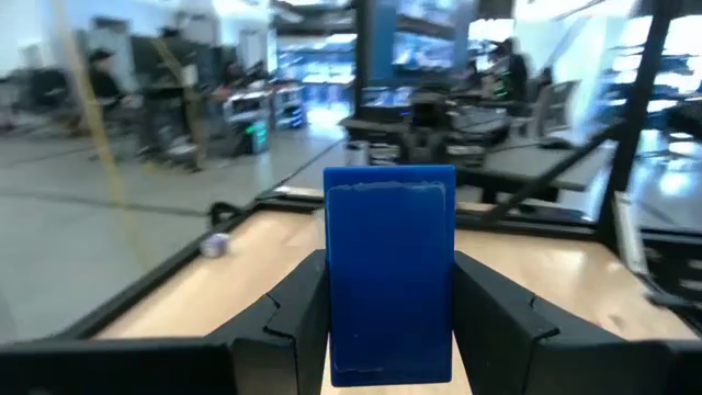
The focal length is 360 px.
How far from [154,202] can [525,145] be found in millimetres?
3117

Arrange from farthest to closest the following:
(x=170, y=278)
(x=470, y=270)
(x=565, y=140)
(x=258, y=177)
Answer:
(x=258, y=177)
(x=565, y=140)
(x=170, y=278)
(x=470, y=270)

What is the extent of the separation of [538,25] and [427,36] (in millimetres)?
3717

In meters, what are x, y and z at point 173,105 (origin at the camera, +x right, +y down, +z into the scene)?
(-2.134, -1.125, 4.179)

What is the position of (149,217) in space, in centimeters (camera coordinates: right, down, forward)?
(-166.5, 13.8, 287.5)

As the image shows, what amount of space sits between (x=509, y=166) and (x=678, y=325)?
0.59 m

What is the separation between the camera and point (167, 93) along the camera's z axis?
13.433 ft

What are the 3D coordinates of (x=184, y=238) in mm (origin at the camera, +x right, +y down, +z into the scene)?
(-1216, 271, 2542)

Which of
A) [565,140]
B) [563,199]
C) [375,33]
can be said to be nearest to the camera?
[563,199]

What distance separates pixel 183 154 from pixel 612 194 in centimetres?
434.3

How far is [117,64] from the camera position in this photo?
3957 mm

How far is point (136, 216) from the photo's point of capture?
2894 mm

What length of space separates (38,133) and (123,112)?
1773 millimetres

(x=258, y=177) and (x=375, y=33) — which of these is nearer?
(x=375, y=33)

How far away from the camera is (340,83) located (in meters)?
5.56

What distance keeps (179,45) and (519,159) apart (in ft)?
14.06

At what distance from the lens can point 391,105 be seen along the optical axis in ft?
3.94

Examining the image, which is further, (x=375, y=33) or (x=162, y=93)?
(x=162, y=93)

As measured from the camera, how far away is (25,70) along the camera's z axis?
14.872 feet

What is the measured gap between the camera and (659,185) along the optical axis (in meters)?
3.61

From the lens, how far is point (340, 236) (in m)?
0.10

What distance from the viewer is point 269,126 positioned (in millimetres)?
5488

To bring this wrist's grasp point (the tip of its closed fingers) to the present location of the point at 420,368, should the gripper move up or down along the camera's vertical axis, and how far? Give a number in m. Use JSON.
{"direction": "down", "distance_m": 0.028}

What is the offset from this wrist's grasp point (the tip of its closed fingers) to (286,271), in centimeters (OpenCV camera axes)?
(-11.9, 9.5, 46.5)

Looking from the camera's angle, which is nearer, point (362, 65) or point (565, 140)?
point (362, 65)

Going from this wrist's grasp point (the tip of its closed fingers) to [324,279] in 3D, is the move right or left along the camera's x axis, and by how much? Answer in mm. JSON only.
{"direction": "left", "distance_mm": 18}

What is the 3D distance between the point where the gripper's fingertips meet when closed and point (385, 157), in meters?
0.49
